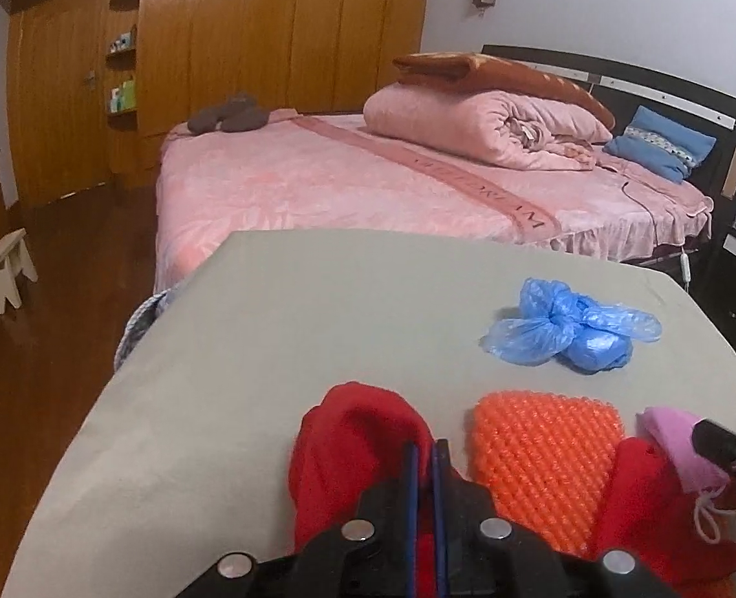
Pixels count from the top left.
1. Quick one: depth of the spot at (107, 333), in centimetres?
114.4 cm
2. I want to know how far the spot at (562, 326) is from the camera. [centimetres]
25.7 cm
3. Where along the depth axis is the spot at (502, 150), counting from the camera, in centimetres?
99.6 cm
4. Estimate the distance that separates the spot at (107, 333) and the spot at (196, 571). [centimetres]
129.6 cm
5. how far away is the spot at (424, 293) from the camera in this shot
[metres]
0.338 m
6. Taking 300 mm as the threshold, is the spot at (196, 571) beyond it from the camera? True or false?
False
